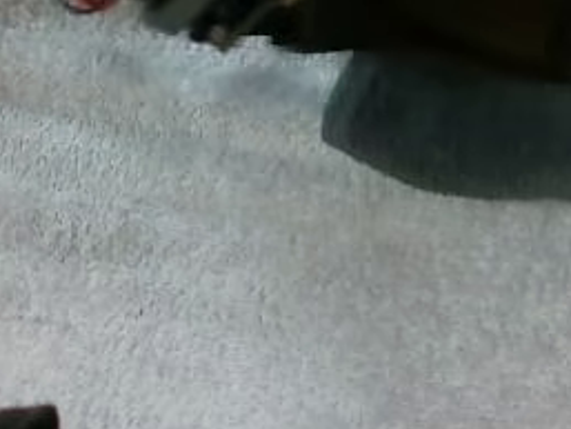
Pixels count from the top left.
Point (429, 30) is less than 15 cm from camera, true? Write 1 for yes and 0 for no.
0
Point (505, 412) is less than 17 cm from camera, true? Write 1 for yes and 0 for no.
0
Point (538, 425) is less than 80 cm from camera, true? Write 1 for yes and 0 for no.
1
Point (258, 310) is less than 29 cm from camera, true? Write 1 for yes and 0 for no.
0
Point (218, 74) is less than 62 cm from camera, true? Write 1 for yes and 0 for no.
1
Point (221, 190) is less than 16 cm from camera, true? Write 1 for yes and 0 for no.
0
